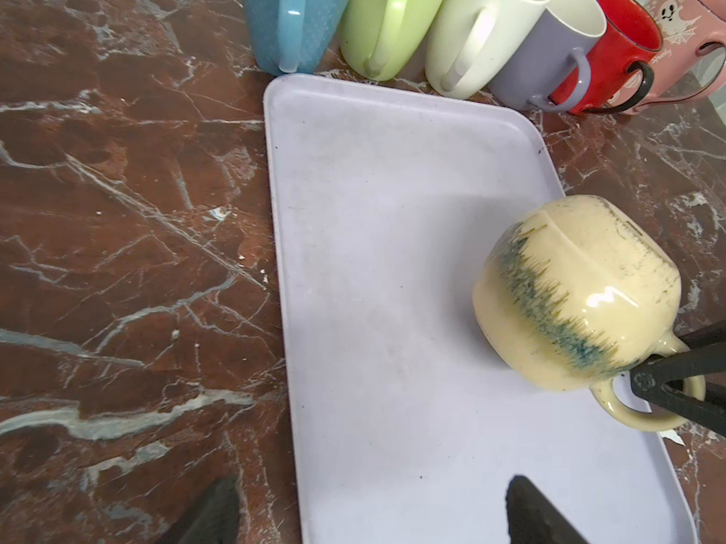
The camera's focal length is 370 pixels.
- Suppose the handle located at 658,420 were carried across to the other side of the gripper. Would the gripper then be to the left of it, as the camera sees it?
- No.
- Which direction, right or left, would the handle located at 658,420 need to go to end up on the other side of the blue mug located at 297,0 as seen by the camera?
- Left.
